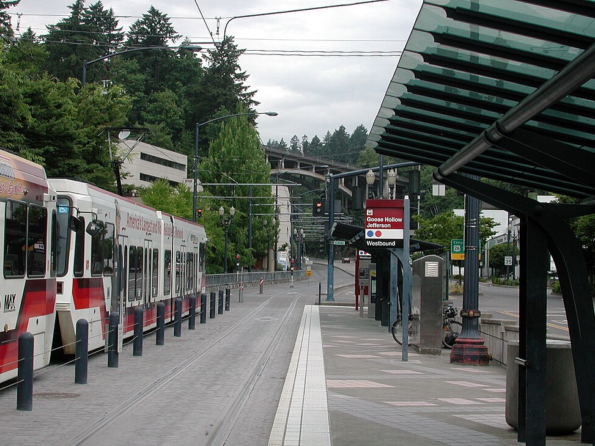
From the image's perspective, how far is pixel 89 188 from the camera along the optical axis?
51.9 ft

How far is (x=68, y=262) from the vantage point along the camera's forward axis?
14845mm

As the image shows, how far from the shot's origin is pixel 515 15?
555 cm

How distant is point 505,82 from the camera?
6.64 meters

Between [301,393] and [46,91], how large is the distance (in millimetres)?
21938

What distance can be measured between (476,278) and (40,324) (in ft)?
28.5

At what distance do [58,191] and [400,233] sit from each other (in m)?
8.82

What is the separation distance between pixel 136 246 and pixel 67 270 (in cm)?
536

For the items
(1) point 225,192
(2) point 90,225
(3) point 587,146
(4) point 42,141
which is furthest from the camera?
(1) point 225,192

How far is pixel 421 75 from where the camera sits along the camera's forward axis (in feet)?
22.6

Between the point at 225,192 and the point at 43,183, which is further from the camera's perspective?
the point at 225,192

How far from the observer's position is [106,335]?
1725cm

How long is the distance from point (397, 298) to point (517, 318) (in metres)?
9.77

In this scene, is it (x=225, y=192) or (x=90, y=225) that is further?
(x=225, y=192)

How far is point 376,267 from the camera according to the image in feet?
101

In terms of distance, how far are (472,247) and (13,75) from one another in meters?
14.7

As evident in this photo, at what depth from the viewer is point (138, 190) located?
66212 millimetres

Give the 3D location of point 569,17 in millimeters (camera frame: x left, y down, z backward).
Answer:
(-1693, -1280, -5258)

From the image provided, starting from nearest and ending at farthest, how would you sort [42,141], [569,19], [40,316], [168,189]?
[569,19] → [40,316] → [42,141] → [168,189]

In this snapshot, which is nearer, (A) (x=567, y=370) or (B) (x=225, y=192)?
(A) (x=567, y=370)

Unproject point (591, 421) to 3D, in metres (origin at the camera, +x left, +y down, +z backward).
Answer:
(-2.51, 1.70, -7.24)

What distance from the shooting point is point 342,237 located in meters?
32.5

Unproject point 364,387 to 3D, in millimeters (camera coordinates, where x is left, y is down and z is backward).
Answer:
(-1057, 2591, -13242)
